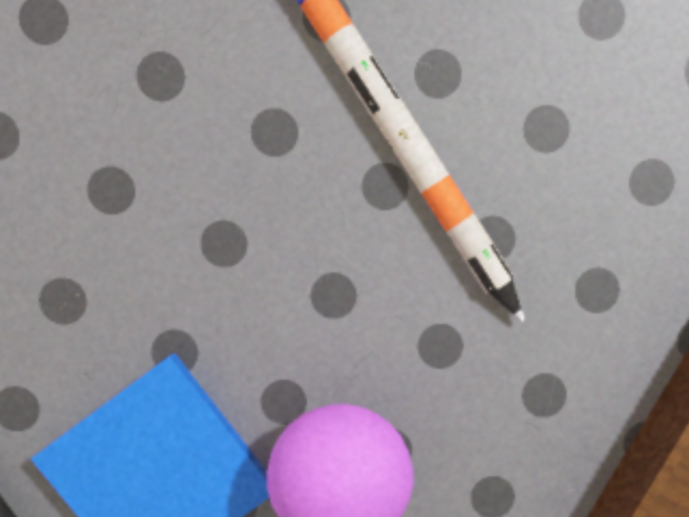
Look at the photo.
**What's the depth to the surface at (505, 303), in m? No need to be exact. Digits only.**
0.27

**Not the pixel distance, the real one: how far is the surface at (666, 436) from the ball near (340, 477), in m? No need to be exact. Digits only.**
0.10

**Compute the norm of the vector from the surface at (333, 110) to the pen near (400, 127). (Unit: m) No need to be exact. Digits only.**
0.02

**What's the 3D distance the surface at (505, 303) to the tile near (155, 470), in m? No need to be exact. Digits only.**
0.12

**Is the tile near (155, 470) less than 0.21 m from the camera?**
No

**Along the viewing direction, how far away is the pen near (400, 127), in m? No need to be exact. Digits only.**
0.27

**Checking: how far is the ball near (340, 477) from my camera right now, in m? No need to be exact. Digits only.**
0.24

